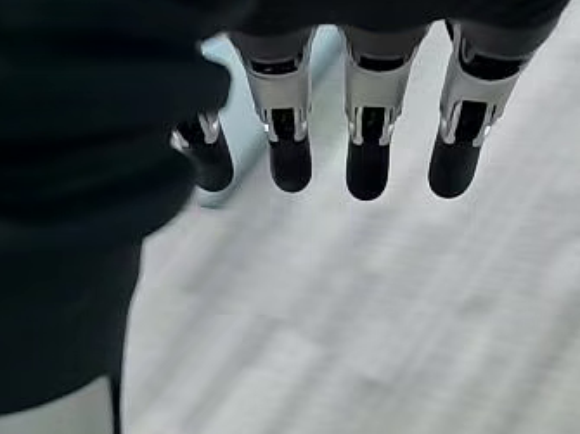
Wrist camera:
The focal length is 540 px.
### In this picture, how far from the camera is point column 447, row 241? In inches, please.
I'd estimate 29.0 inches.

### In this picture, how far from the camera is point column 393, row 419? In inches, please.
I'd estimate 24.9 inches.

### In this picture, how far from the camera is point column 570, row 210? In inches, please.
I'd estimate 26.6 inches.

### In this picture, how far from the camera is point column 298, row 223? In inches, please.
I'd estimate 35.0 inches.

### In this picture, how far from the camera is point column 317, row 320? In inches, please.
I'd estimate 30.2 inches.

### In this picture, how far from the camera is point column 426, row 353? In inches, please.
I'd estimate 26.0 inches.

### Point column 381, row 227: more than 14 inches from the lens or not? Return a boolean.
True

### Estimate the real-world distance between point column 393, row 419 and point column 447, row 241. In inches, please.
Straight line: 10.0 inches.

